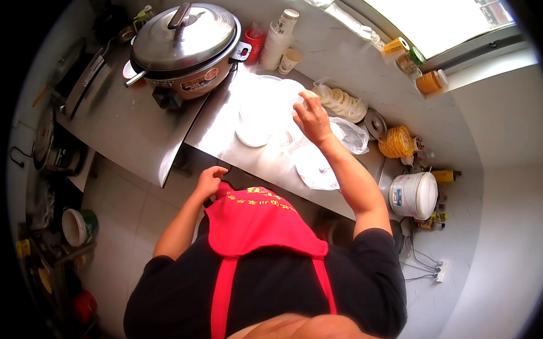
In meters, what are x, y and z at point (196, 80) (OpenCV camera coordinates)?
(-0.264, -0.311, 0.543)

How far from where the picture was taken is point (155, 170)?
725 mm

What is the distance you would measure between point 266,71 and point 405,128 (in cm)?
85.8

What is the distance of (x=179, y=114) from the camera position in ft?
2.612

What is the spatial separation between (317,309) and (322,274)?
6.0cm

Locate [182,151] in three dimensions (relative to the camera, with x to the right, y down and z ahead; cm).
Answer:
(-66.0, -14.0, 124.4)

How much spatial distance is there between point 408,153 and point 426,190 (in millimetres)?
232

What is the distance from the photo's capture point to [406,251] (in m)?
0.991

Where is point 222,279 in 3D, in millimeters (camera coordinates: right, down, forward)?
(-64, 136, 193)

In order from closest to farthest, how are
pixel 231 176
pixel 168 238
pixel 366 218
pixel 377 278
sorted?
pixel 377 278, pixel 366 218, pixel 168 238, pixel 231 176

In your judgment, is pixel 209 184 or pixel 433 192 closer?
pixel 209 184

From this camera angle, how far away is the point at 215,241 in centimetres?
26.1

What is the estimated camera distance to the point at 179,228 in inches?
16.12

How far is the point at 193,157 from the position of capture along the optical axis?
1295 millimetres

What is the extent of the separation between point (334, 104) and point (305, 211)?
1071 millimetres

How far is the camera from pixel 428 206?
710 mm

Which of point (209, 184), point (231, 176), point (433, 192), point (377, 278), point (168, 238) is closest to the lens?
point (377, 278)

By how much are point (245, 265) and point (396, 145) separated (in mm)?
947

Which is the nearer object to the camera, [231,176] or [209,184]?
[209,184]

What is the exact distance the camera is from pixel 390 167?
97.3cm

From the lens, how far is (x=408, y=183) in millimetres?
815

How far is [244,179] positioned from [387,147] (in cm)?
93.5

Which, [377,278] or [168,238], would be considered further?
[168,238]
